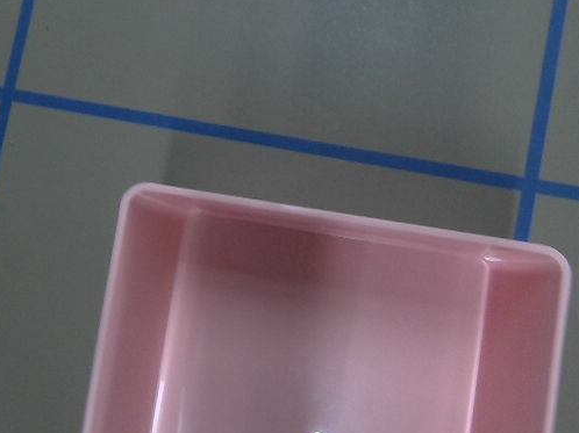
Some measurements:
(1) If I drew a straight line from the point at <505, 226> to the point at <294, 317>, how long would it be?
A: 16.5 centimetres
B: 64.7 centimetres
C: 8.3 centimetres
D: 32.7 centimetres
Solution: A
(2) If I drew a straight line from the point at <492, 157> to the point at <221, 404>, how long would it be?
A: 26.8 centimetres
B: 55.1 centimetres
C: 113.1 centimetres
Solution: A
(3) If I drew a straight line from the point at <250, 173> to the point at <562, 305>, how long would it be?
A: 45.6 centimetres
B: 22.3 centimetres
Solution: B
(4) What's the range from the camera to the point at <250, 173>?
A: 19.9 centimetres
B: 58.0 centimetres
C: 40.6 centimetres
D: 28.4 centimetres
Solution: C
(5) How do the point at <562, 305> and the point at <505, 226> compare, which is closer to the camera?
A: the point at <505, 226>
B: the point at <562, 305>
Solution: B
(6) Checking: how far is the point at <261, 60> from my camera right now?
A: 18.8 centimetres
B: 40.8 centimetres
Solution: B
